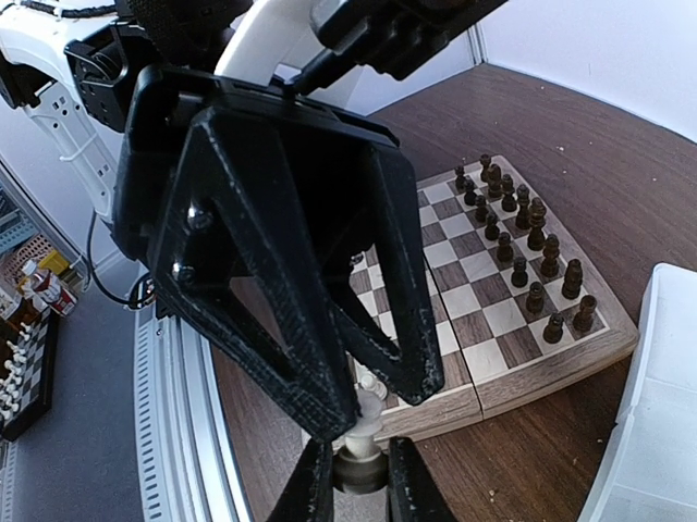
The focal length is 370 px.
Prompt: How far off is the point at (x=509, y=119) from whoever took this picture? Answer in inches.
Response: It's 20.8 in away.

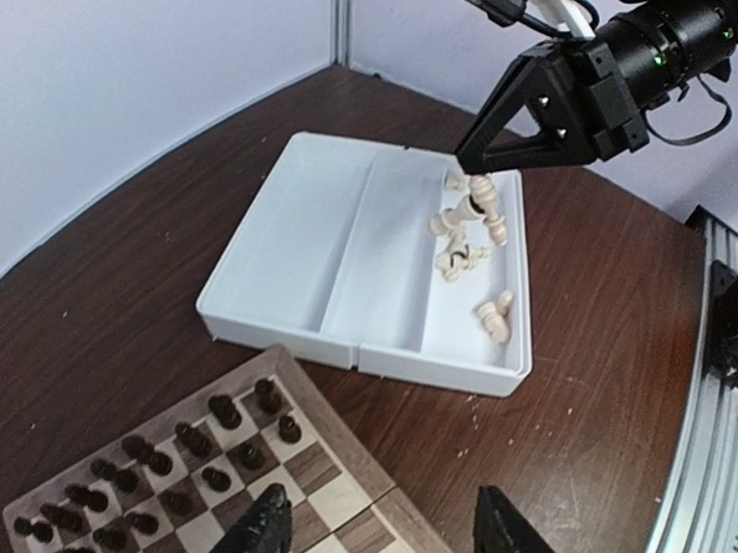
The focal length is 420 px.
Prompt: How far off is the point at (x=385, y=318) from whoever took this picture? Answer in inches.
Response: It's 14.6 in away.

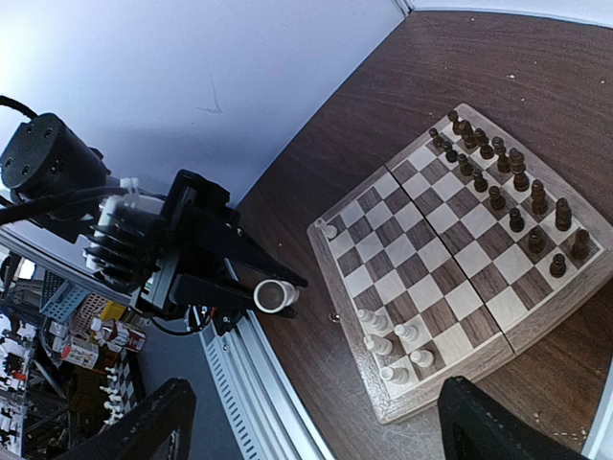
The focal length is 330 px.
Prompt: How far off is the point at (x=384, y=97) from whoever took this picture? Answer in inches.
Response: It's 21.3 in away.

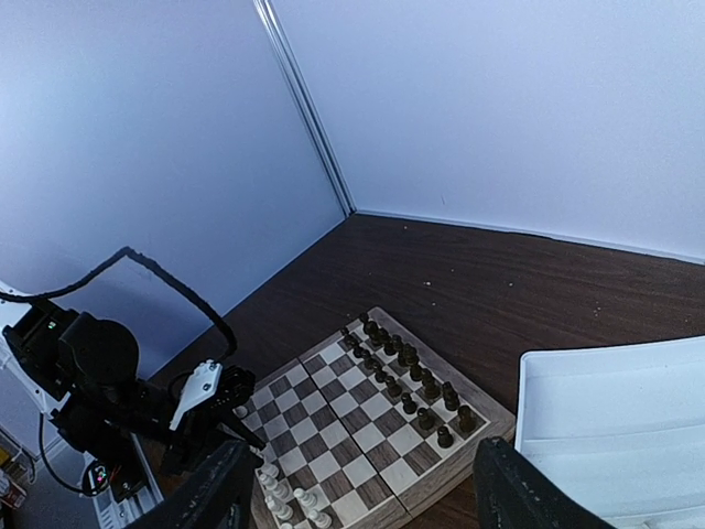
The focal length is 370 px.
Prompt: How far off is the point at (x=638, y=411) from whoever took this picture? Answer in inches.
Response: It's 11.5 in away.

